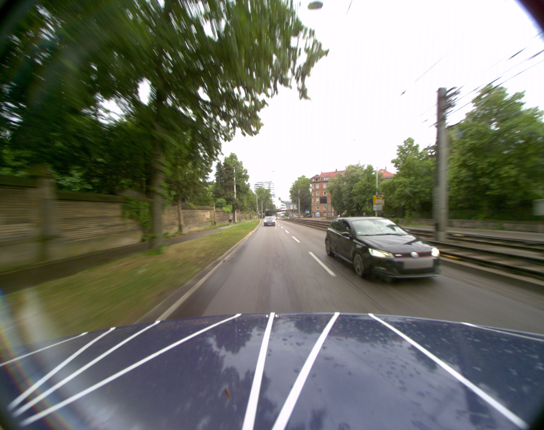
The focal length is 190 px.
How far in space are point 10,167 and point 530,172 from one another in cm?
3891

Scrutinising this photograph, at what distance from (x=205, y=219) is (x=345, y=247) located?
59.3ft

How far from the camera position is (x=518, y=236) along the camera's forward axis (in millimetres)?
14277

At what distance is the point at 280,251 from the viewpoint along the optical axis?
9.07 meters

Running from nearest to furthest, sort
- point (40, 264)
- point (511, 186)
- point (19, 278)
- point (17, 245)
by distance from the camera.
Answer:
point (19, 278) < point (17, 245) < point (40, 264) < point (511, 186)

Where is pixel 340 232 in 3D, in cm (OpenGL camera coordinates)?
(250, -56, -714)

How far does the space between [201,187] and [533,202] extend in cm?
2996

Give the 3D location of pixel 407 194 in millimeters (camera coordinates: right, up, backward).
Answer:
(18749, 3146, -26689)

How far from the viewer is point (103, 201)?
27.9 ft

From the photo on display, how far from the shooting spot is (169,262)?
6201 mm

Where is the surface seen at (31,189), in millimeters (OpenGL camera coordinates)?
(-7474, 855, -5912)

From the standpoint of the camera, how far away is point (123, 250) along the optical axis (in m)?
8.95

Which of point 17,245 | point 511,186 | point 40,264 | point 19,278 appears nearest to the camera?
point 19,278

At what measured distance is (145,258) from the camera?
6.29 m

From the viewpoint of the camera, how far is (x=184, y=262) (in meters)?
6.18

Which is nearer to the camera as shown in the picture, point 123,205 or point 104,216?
point 104,216

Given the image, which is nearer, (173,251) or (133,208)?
(173,251)

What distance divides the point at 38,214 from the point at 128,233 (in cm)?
393

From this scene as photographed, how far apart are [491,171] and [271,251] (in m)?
21.5

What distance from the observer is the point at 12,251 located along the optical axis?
17.9 ft

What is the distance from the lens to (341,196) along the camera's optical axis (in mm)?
56506

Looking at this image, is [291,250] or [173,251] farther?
[291,250]

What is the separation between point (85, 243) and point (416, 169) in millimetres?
34991
